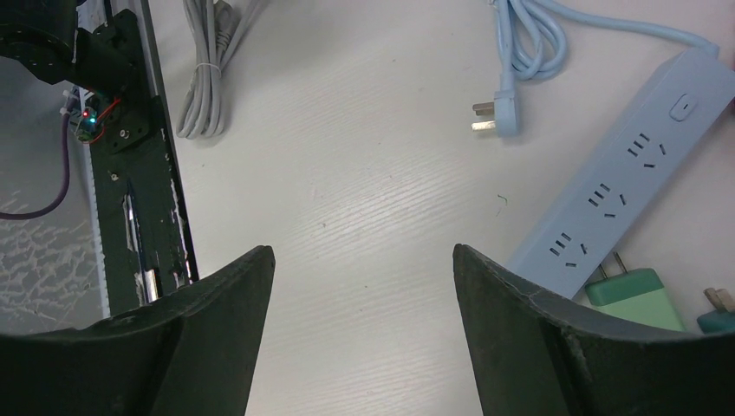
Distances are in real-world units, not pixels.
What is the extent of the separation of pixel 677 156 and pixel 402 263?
0.21 metres

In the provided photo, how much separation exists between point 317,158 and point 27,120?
0.47 meters

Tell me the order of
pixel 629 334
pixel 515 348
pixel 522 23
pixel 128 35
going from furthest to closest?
pixel 128 35 > pixel 522 23 > pixel 515 348 > pixel 629 334

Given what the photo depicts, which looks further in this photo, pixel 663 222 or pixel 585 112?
pixel 585 112

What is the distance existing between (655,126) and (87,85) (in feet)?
1.82

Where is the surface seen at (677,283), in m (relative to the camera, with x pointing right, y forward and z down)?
(0.215, 0.255, 0.051)

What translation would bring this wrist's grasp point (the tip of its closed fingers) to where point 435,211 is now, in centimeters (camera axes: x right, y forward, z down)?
(6.1, 17.0, -1.5)

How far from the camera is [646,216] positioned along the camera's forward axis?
269mm

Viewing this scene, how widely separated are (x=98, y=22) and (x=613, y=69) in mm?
633

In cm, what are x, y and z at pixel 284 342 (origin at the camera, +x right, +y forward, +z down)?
(-7.4, 34.4, 12.3)

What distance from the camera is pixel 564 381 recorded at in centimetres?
6.5

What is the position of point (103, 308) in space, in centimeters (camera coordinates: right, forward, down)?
(-29.7, 42.0, 11.3)

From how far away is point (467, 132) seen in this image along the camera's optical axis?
0.32 metres

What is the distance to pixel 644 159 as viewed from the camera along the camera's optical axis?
0.25 m

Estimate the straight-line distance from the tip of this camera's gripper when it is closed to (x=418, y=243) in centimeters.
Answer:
17.7

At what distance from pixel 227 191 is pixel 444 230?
23.0 centimetres

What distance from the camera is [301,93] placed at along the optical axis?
0.39 meters

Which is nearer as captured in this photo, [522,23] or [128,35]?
[522,23]

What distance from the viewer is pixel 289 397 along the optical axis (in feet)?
1.09

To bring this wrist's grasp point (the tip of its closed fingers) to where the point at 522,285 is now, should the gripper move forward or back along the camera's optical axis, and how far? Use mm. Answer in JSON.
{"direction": "back", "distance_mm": 50}

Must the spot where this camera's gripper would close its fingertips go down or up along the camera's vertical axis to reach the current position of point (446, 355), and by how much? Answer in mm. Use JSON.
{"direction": "down", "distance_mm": 99}

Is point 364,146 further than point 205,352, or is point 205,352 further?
point 364,146

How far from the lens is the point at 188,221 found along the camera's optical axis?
0.41 metres

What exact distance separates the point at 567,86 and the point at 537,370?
0.29m

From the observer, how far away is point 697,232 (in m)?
0.26

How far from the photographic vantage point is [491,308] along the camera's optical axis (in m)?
0.10

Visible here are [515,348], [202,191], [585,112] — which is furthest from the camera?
[202,191]
